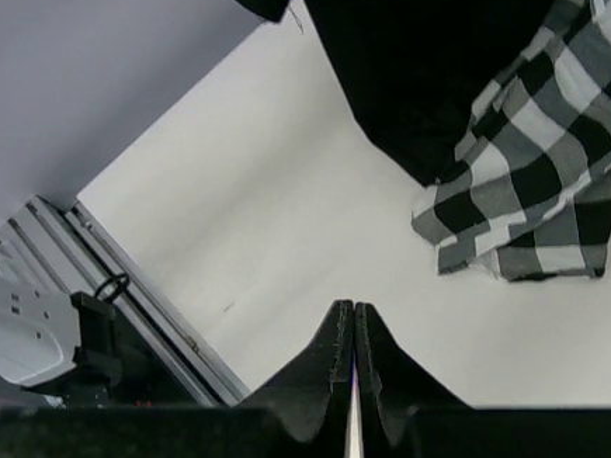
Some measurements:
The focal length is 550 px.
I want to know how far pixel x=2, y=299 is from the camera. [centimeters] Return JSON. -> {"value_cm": 40.1}
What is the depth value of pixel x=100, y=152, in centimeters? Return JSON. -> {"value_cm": 78.5}
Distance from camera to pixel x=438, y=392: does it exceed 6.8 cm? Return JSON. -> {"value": true}
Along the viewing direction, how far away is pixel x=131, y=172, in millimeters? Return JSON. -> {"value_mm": 731}
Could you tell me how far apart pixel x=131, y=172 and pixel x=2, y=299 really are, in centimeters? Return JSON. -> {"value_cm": 35.2}
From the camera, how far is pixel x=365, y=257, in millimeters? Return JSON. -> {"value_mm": 576}
